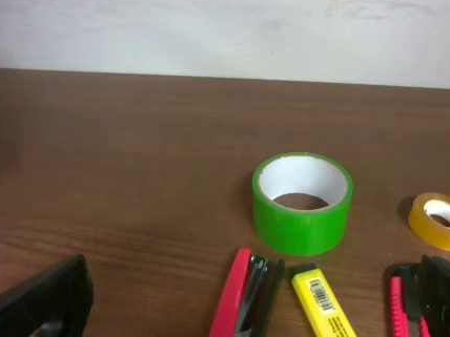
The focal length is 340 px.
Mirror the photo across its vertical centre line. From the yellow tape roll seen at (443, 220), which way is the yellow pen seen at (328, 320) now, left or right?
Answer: right
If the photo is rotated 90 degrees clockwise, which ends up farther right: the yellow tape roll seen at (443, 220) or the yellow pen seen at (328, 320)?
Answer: the yellow tape roll
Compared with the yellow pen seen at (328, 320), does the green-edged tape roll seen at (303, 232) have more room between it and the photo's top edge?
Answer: no
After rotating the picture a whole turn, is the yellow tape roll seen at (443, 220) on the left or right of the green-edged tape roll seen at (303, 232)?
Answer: right
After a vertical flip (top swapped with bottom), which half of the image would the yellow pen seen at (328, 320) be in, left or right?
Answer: right
